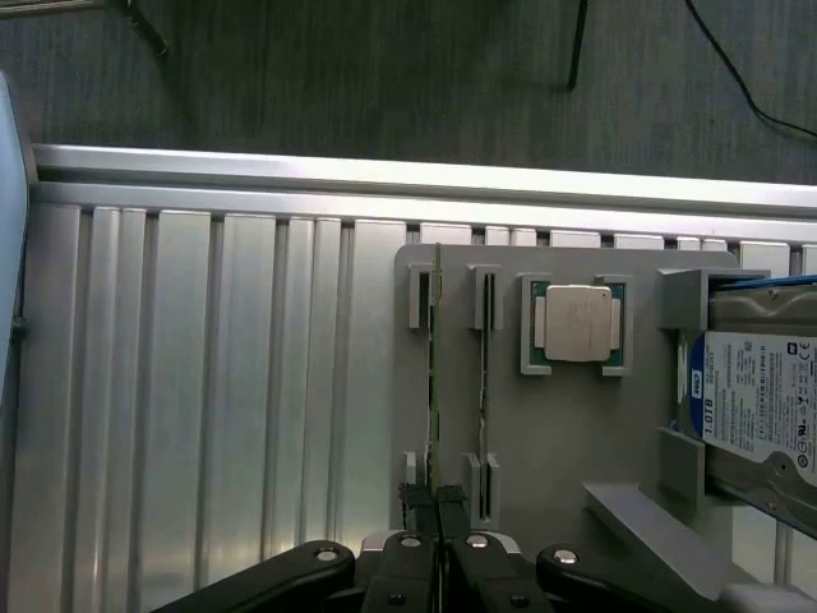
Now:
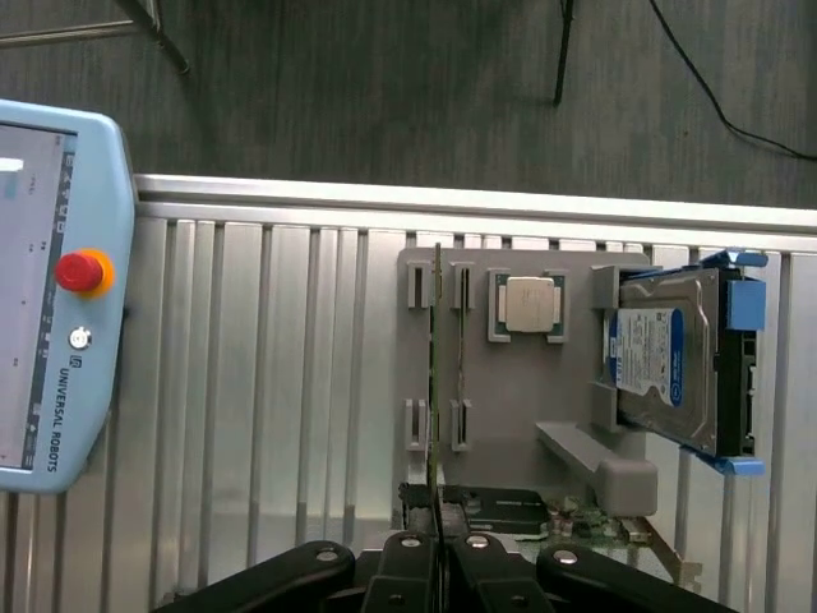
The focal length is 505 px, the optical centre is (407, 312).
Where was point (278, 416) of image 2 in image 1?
[232, 475]
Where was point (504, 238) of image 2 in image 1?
[540, 231]
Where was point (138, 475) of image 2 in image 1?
[39, 556]
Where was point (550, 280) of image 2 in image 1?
[606, 289]
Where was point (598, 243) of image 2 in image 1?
[666, 238]
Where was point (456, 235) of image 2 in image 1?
[474, 228]
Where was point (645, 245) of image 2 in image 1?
[730, 242]
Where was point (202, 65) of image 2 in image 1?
[182, 47]
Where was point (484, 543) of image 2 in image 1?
on the gripper
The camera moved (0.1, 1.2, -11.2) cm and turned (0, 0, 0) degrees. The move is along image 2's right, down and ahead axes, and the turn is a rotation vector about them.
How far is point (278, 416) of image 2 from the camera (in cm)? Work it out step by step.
In image 1: (232, 475)
Lens distortion: small
Without the rotation = (232, 475) rotated by (0, 0, 0) degrees = (232, 475)
Parallax in y = 475 − 416 = 59 px
Pixels from centre = 475 − 312 = 163 px
Depth = (focal length × move down − pixels from centre × move ahead) ÷ parallax = (505 × 1.2 − 163 × (-11.2)) ÷ 59 = (606 − (-1825.6)) ÷ 59 = 2431.6 ÷ 59 = 41.2 cm
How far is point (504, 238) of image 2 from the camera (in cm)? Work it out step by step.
In image 1: (540, 231)
Lens distortion: small
Without the rotation = (540, 231) rotated by (0, 0, 0) degrees = (540, 231)
Parallax in x = 540 − 504 = 36 px
Pixels from centre = 540 − 407 = 133 px
Depth = (focal length × move right − pixels from centre × move ahead) ÷ parallax = (505 × 0.1 − 133 × (-11.2)) ÷ 36 = (50.5 − (-1489.6)) ÷ 36 = 1540.1 ÷ 36 = 42.8 cm
